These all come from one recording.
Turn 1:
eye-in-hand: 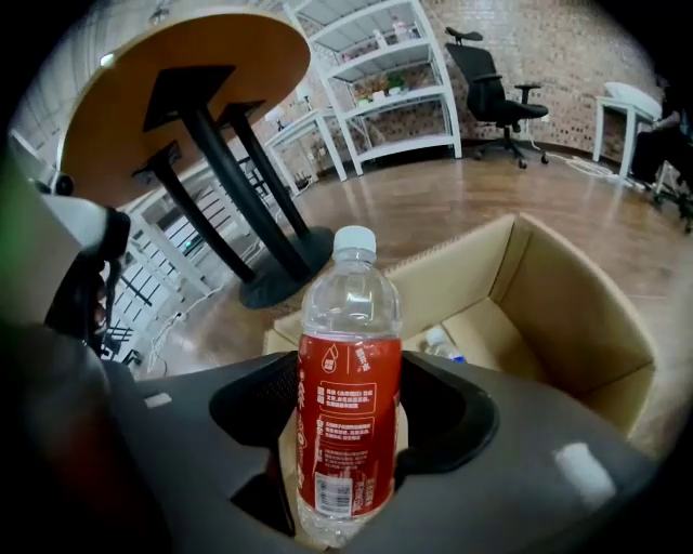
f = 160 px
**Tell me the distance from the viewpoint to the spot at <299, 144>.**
2026 millimeters

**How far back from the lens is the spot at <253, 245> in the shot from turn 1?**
1144 millimeters

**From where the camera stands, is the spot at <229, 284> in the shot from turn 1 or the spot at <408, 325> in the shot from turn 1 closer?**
the spot at <408, 325> in the shot from turn 1

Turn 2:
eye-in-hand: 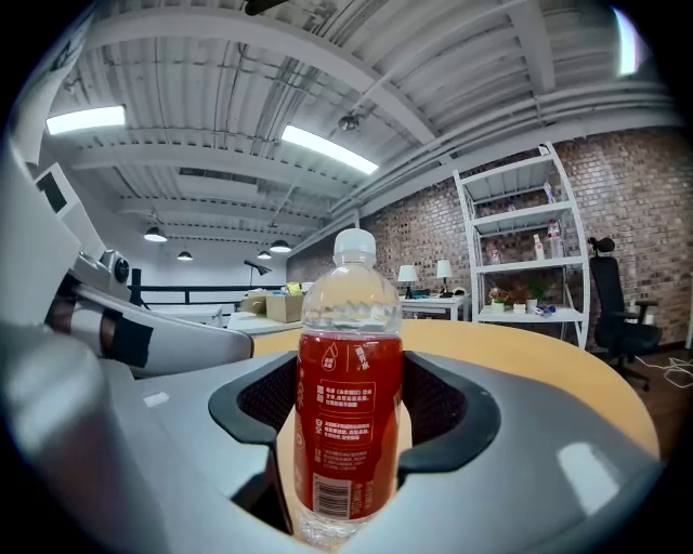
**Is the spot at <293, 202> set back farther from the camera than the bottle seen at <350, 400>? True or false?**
true

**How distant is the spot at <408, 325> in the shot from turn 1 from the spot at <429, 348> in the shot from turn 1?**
71 millimeters

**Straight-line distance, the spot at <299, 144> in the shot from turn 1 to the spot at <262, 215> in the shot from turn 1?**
2413 millimeters

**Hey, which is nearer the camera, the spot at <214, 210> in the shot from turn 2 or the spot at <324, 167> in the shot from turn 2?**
the spot at <324, 167> in the shot from turn 2

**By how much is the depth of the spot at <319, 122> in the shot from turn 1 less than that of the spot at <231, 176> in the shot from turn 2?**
944 millimeters

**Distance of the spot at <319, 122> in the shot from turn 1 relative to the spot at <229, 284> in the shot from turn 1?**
1553 millimeters

